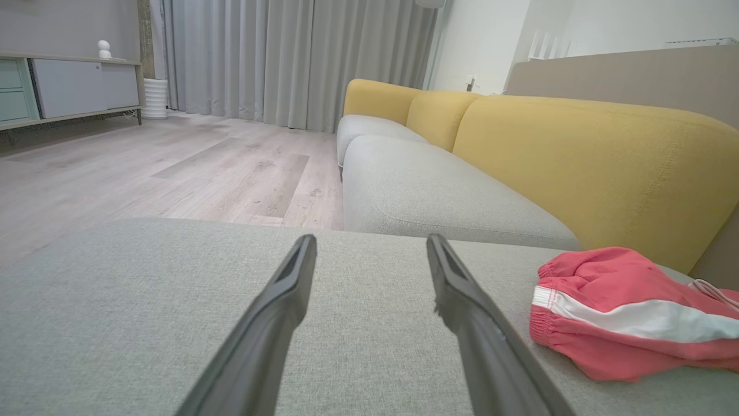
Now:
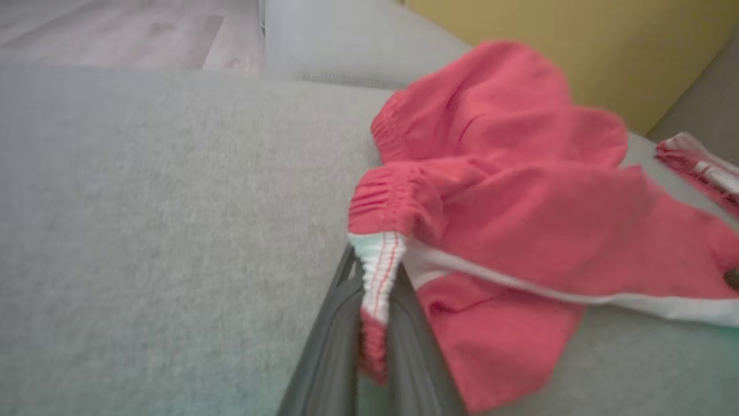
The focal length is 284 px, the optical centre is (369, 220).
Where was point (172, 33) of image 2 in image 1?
[272, 169]
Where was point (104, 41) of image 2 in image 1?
[224, 175]
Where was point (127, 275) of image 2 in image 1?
[339, 369]
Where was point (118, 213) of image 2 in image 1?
[326, 334]
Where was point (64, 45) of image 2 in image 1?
[196, 176]
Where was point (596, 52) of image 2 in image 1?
[623, 201]
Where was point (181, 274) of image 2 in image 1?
[363, 371]
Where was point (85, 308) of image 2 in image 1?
[326, 383]
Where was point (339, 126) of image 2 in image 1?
[424, 280]
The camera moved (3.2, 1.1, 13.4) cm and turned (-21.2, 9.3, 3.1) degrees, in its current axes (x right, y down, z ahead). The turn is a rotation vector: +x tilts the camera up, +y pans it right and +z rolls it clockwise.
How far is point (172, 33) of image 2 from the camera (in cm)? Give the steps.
Match in image 1: (272, 169)
Lens distortion: too large to triangulate
Depth ≈ 135.2 cm
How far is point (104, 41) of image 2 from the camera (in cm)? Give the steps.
Match in image 1: (224, 175)
Lens distortion: too large to triangulate
Depth ≈ 113.0 cm
